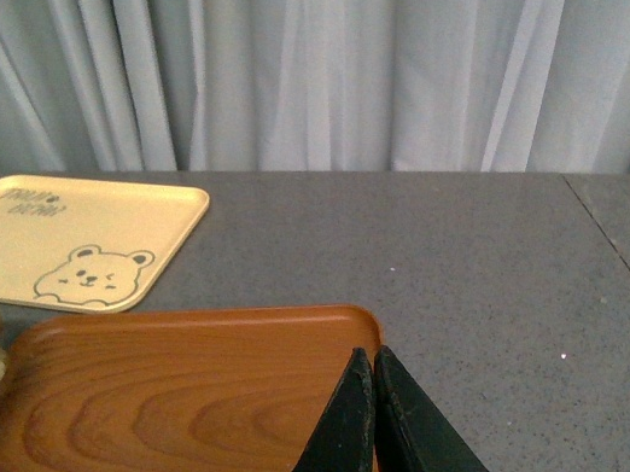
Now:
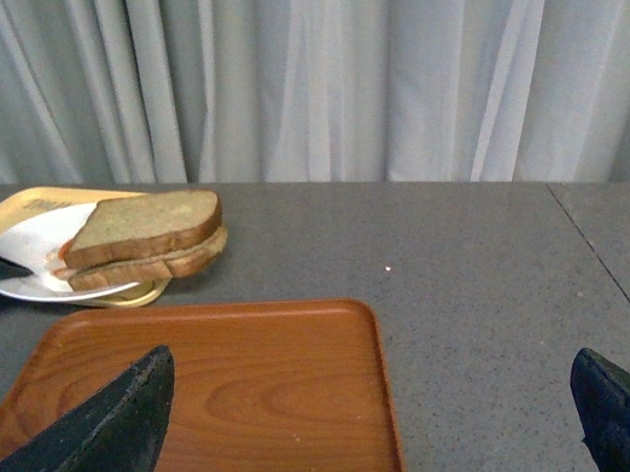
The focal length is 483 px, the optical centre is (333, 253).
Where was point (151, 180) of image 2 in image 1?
[138, 167]
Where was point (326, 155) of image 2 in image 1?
[326, 142]
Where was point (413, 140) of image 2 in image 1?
[420, 127]
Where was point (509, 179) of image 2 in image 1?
[523, 169]
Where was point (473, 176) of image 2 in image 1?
[484, 166]
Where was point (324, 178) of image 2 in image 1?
[323, 165]
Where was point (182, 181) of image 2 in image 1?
[172, 169]
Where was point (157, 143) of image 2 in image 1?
[144, 128]
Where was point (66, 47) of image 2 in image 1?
[43, 23]
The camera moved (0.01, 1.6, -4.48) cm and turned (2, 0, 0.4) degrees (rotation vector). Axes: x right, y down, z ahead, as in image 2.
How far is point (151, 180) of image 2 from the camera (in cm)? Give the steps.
Match in image 1: (138, 167)
Lens distortion: small
Corrected for the turn = (138, 167) rotated by (-2, 0, -0.4) degrees = (139, 186)
Disparity in x = 139 - 151 = -12 px
Pixels from centre = 139 - 333 = -194 px
Depth = (focal length * move right - pixels from centre * move ahead) / disparity = (483 * 0.01 - (-194) * (-4.48)) / (-12) = (4.83 - 869.12) / (-12) = -864.29 / (-12) = 72.0 cm
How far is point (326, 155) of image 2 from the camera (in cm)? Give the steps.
Match in image 1: (326, 142)
Lens distortion: small
Corrected for the turn = (326, 142) rotated by (-2, 0, -0.4) degrees = (325, 160)
Disparity in y = 160 - 155 = 5 px, too small to triangulate
Depth by eye ~ 68.8 cm
